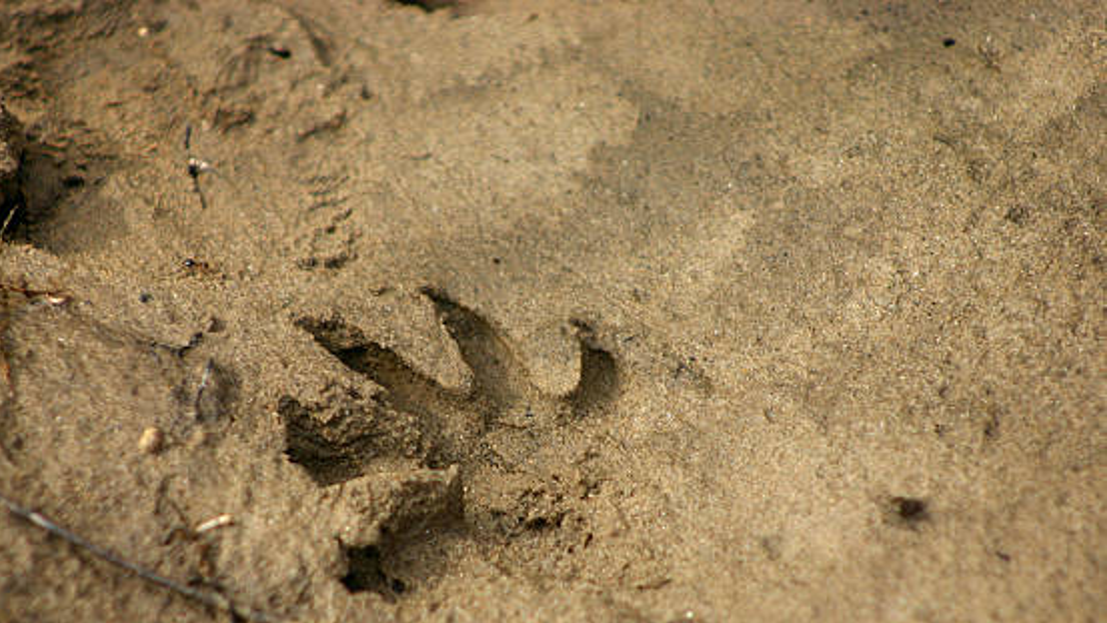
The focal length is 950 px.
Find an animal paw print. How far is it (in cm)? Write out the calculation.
Pixel: (443, 447)
Edges: (287, 455), (583, 435)
Apparent size = √((583 - 287)² + (455 - 435)²) = 297 px
Real size ≈ 6.0 cm
Distance from the camera = focal length × real size / apparent size = 950 × 6.0 / 297 = 19.2 cm
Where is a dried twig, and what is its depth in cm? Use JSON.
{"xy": [217, 595], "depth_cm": 16.1}
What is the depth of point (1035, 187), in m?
0.204
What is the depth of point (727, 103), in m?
0.232
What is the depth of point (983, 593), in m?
0.158
